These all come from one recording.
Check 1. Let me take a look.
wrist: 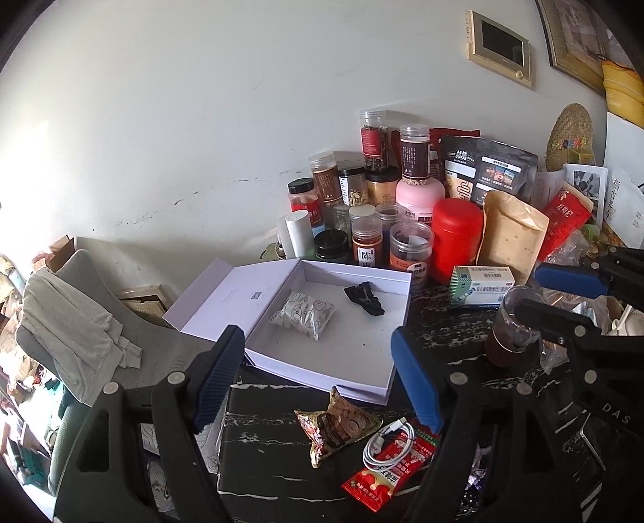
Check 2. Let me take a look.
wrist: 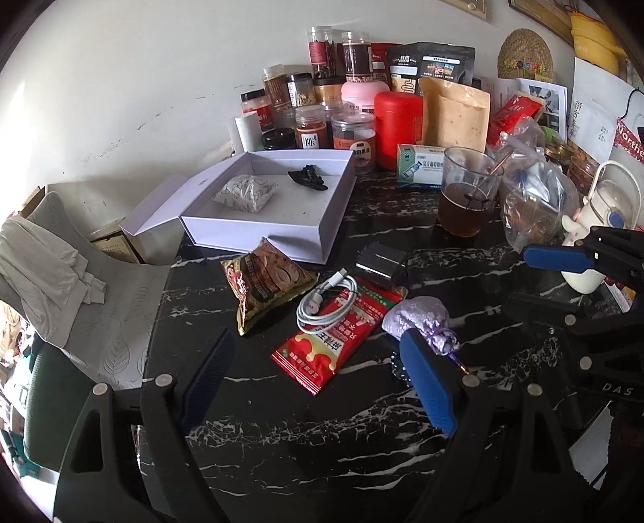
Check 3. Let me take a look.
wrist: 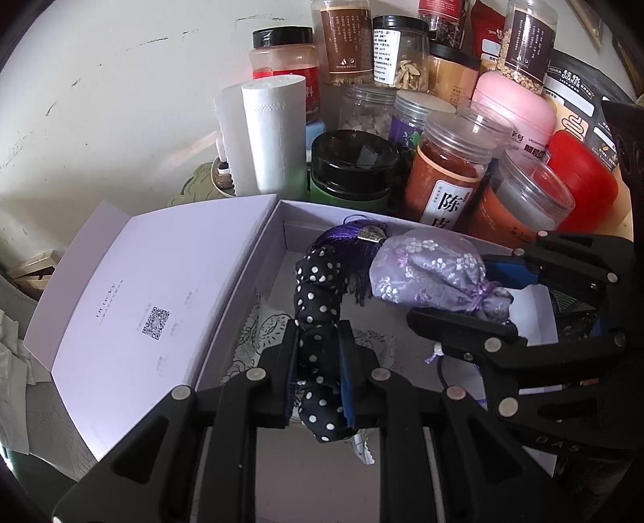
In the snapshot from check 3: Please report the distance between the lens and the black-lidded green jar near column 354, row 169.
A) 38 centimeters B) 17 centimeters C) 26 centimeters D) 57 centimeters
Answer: B)
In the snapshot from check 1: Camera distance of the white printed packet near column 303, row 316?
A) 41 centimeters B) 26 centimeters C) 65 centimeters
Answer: A)
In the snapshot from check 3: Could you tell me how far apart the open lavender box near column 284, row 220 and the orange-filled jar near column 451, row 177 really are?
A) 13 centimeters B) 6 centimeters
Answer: A)
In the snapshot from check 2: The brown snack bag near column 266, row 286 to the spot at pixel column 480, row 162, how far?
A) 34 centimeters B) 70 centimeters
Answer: A)
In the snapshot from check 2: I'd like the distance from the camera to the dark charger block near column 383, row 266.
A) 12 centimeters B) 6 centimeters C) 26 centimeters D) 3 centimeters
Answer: C)
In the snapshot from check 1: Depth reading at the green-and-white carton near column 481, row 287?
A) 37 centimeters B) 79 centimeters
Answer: A)
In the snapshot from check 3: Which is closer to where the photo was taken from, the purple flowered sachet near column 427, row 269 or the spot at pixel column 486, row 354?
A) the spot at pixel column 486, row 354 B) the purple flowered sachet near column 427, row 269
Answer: A)
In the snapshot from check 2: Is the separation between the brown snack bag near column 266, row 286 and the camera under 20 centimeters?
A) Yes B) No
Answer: B)
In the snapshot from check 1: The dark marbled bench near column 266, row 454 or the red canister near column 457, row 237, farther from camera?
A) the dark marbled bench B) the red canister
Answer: B)
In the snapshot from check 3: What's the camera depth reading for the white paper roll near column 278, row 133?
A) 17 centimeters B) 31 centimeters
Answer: A)
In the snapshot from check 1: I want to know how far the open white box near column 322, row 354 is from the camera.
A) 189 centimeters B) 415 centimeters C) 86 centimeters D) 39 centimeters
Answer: D)
